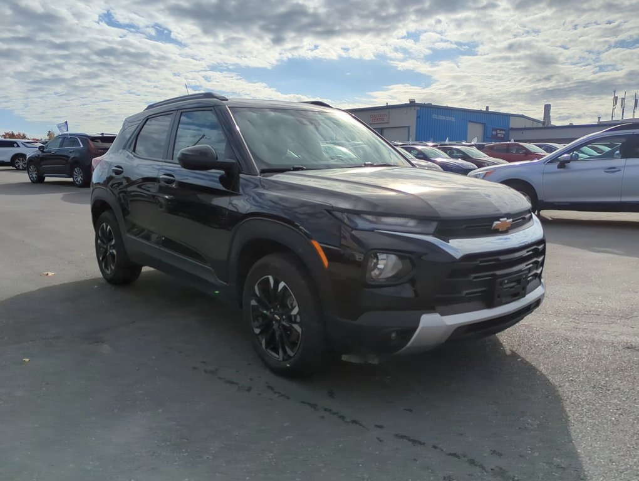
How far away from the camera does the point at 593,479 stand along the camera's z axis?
2418 mm

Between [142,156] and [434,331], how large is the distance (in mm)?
3292

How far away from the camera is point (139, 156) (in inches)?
200

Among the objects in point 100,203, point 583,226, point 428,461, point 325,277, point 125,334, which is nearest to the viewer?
point 428,461

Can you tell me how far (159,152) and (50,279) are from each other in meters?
2.34

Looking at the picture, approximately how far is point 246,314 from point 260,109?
1.62 metres

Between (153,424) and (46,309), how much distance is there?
2607mm

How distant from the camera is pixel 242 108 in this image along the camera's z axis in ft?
13.7

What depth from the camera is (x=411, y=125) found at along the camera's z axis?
50594 millimetres

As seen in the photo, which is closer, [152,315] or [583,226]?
[152,315]

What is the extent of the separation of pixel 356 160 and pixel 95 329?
96.9 inches

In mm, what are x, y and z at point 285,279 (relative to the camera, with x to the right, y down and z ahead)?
(-199, 224, 3248)

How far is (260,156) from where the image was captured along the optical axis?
3842 mm

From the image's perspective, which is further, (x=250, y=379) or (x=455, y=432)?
(x=250, y=379)

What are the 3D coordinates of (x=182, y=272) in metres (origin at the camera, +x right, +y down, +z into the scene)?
(-1.07, 0.25, 4.34)

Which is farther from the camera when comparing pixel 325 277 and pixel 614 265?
pixel 614 265

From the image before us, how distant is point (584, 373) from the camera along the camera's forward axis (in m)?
3.49

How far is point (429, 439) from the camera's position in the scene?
2770mm

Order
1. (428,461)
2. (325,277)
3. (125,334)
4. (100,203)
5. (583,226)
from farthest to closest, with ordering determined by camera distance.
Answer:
(583,226) > (100,203) > (125,334) > (325,277) > (428,461)

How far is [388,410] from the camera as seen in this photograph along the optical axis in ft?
10.2

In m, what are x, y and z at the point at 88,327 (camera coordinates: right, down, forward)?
(-1.86, 0.70, 4.49)

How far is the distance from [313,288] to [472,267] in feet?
2.87

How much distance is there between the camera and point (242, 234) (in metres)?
3.59
